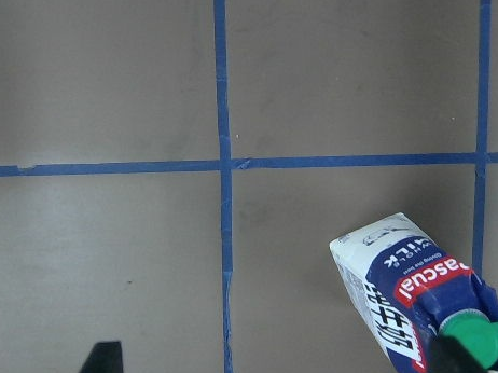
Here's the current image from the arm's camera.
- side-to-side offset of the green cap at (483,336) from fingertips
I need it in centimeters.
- 13.0 cm to the right
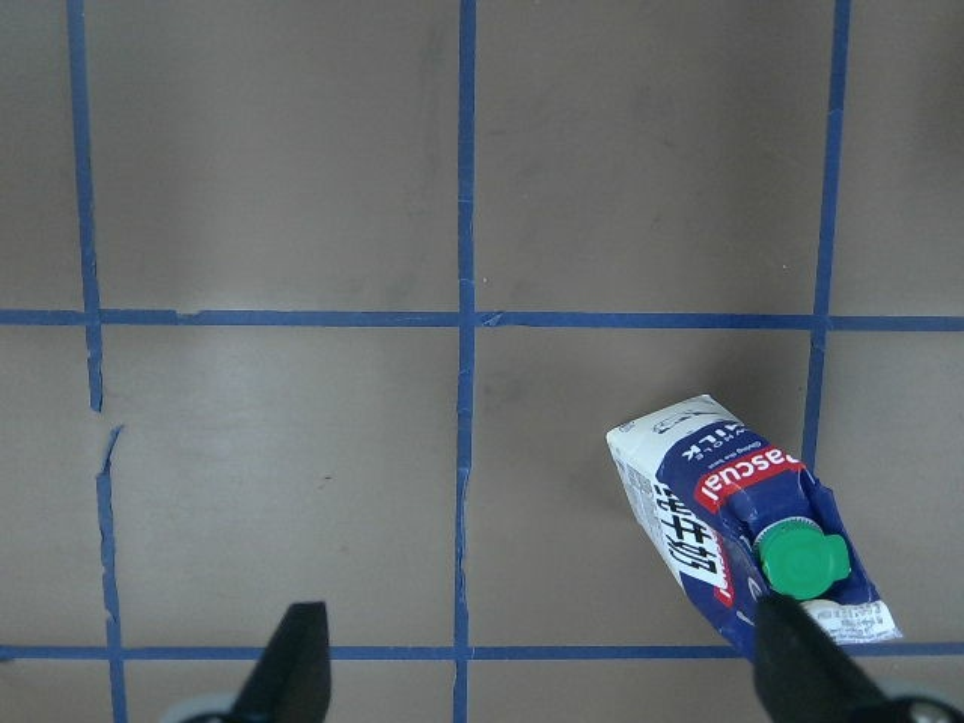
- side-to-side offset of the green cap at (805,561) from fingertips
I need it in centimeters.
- 12.2 cm to the right
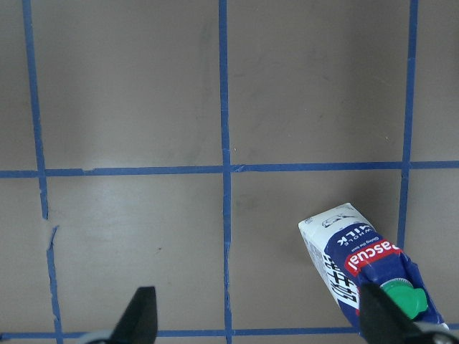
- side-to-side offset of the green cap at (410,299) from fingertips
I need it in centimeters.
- 13.2 cm to the right
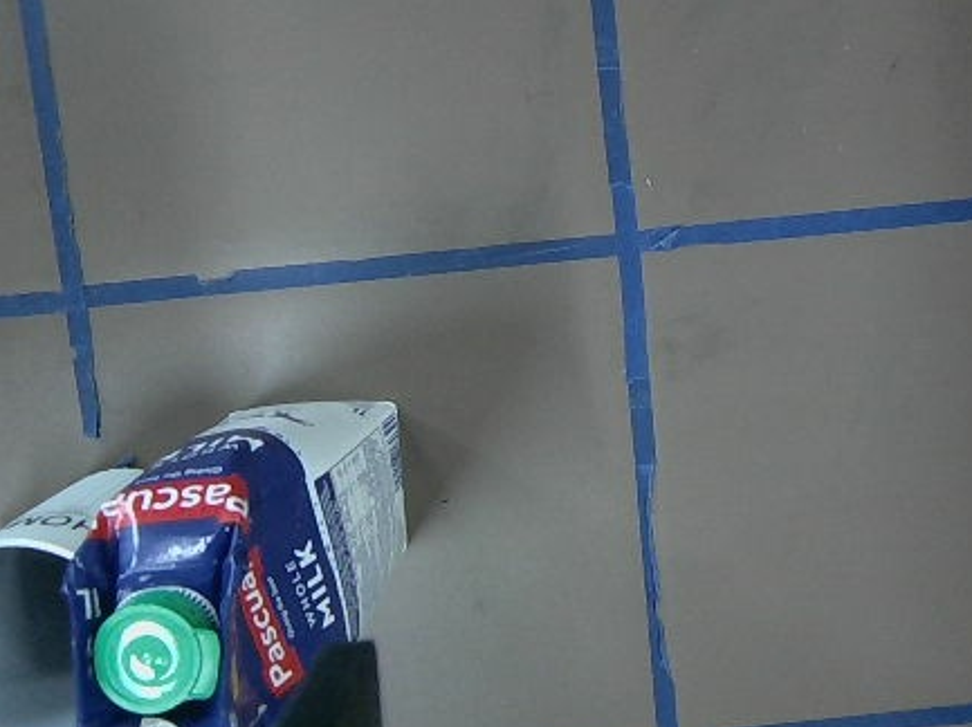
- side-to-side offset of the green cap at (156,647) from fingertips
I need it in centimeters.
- 13.7 cm to the left
